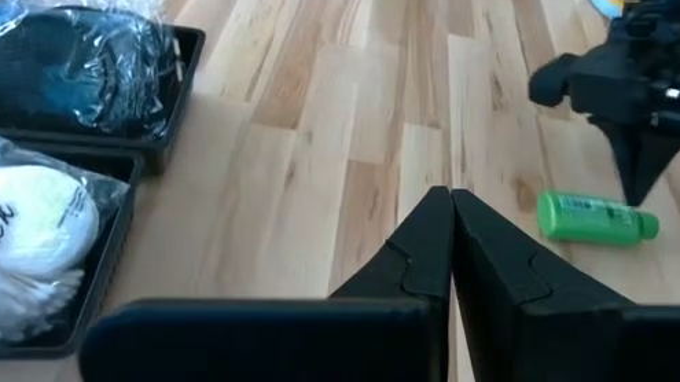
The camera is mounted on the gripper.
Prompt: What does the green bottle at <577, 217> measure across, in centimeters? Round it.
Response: 4 cm

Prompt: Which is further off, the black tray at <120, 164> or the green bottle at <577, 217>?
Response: the green bottle

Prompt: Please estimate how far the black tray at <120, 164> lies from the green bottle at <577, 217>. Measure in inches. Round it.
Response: 13 in

